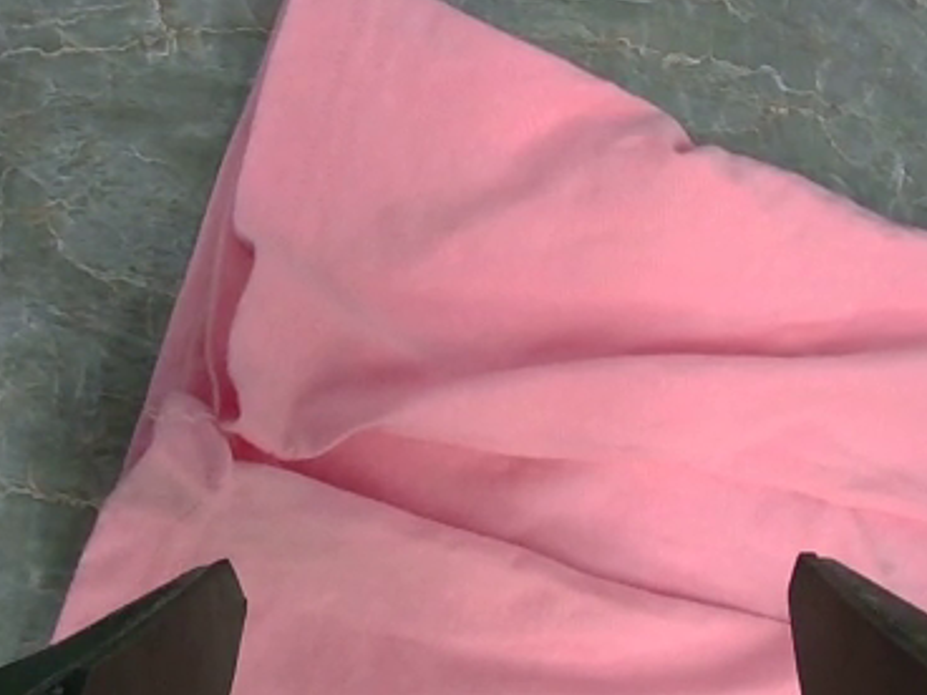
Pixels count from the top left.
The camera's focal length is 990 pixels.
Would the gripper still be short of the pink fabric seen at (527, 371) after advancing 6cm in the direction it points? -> Yes.
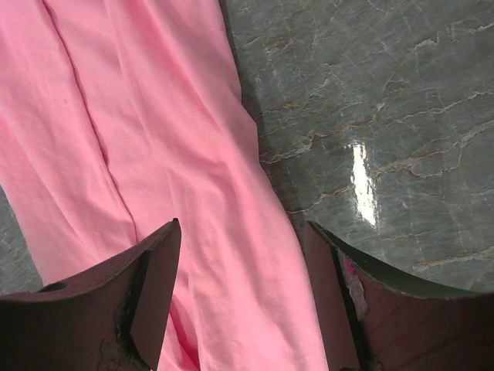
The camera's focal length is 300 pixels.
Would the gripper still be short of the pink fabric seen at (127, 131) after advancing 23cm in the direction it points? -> No.
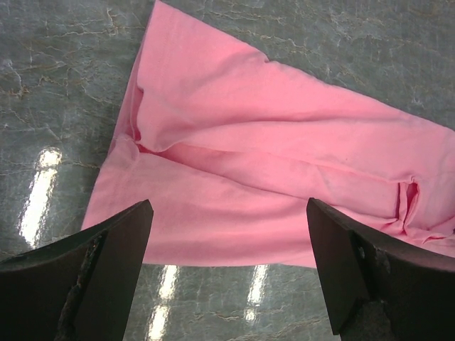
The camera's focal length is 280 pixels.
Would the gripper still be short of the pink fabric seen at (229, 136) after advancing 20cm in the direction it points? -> No.
